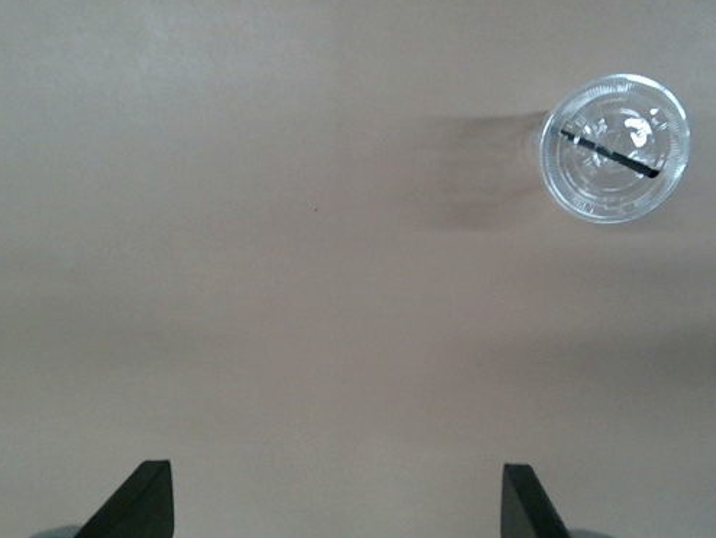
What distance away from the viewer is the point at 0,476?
65.9 centimetres

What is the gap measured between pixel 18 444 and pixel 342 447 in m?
0.372

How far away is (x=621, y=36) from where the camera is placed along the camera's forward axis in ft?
1.562

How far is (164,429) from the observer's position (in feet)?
2.039

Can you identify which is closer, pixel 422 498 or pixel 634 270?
pixel 634 270

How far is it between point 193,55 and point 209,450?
1.340ft

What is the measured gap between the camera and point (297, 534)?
639 mm

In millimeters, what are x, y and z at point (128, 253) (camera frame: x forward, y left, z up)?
(573, 231, 16)

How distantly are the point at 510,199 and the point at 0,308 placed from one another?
0.538m

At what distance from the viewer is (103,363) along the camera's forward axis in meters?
0.608

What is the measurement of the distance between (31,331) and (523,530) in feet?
2.030

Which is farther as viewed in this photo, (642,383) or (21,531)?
(21,531)

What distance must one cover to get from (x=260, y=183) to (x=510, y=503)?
0.447 metres

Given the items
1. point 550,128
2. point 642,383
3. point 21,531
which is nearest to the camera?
point 550,128

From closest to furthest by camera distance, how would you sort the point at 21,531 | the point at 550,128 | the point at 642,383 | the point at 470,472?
the point at 550,128 → the point at 642,383 → the point at 470,472 → the point at 21,531

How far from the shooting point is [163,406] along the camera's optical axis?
614 millimetres

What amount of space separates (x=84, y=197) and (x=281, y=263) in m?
0.205

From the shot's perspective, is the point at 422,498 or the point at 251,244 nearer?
the point at 251,244

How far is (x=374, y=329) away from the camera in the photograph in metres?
0.567

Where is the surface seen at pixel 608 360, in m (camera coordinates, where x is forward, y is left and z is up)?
(0.549, -0.250, -0.091)

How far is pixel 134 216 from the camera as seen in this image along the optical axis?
56.3cm

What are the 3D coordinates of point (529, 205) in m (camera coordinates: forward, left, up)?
(0.519, -0.161, 0.060)

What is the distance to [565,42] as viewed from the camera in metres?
0.482
